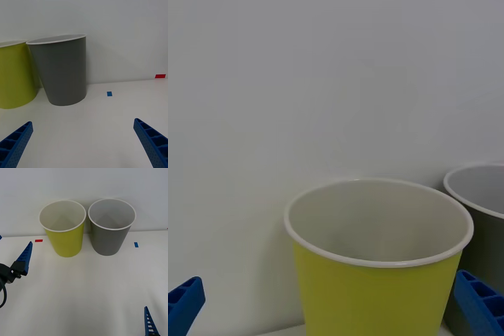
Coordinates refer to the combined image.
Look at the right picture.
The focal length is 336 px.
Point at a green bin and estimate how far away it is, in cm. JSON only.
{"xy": [376, 289], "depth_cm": 30.2}
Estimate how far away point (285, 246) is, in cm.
47.2
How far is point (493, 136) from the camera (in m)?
0.524
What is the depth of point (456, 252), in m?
0.304
